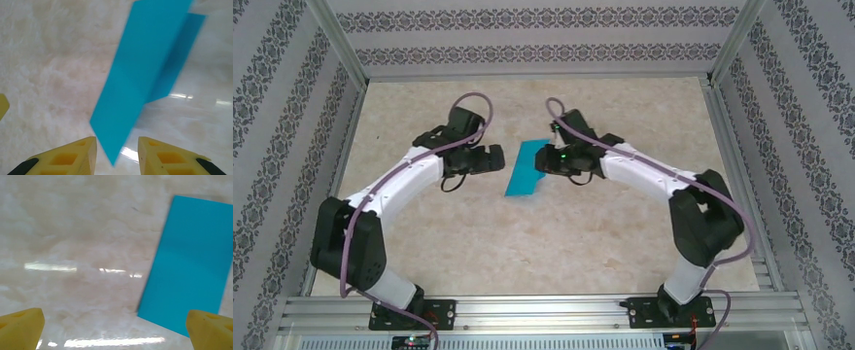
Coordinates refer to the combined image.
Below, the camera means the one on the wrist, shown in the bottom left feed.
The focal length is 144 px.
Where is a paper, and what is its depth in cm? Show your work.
Position in the image: (189, 262)
Edge pixels: (171, 330), (213, 201)
Size in the image = sqrt((213 - 171)^2 + (330 - 201)^2) = 136 px
Actual size ≈ 21.9 cm
Depth = focal length * actual size / size in the image = 144 * 21.9 / 136 = 23.2 cm
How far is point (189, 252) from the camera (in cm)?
22.7
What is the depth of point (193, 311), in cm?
8.7
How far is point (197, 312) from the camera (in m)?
0.084
